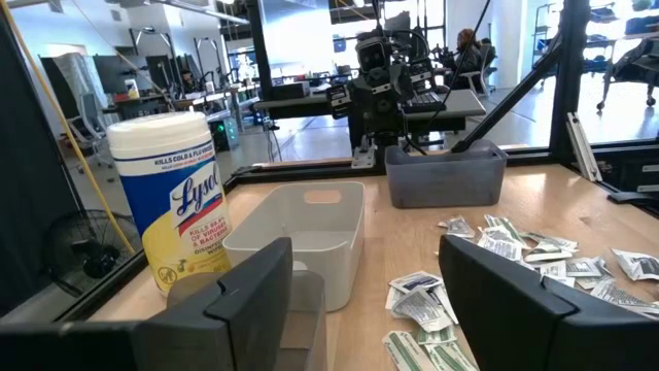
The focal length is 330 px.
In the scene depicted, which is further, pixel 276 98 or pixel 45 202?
pixel 45 202

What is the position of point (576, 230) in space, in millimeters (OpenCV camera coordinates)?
(331, 56, 448)

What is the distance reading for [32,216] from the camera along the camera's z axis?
1.933 m

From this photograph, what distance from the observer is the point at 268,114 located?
1.244 metres

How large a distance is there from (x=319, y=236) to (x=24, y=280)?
2.215 m

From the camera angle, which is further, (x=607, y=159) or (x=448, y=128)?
(x=448, y=128)

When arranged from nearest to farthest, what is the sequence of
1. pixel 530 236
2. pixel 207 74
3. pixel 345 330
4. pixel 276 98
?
pixel 345 330
pixel 530 236
pixel 276 98
pixel 207 74

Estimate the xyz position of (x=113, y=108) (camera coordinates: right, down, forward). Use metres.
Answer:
(-2.802, -1.027, 4.238)

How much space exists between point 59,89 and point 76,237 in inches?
139.70

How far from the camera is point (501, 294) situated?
7.3cm

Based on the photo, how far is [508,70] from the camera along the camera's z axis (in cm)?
462.9

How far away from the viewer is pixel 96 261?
1.595m

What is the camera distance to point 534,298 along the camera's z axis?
2.54 inches

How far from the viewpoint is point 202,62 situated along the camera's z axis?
5.025 meters

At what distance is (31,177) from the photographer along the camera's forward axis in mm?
1957

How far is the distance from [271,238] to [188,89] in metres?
5.045

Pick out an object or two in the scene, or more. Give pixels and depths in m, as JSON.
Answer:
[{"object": "white bin", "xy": [299, 232], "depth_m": 0.523}]

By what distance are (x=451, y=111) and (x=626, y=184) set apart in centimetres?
47.0
